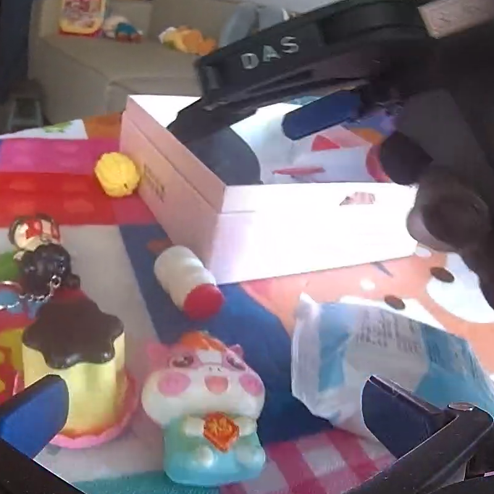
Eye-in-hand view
(1) Turn this picture upside down. Is the pudding toy at (76, 365) then on the right or left of the hamster toy at (206, 402)?
Solution: right
(2) A rope from the camera is just long enough to reach the yellow toy corn. Would it reach the pudding toy at (76, 365) too?
Solution: yes
(3) Looking from the camera, where would a wedge on the small bottle at (188, 276) stop it from drifting sideways into the pudding toy at (76, 365), right or left?
Solution: left
(4) Would moving the yellow toy corn rightward in the camera view bring it horizontally closer to the hamster toy at (206, 402)?
Solution: yes
(5) In a depth map coloured red for near and blue for far, would the yellow toy corn be bluer than the pudding toy at (76, 365)?
Solution: yes
(6) If the keychain doll were pushed directly away from the centre of the photo, which way would it move in the image, left or right?
Solution: left
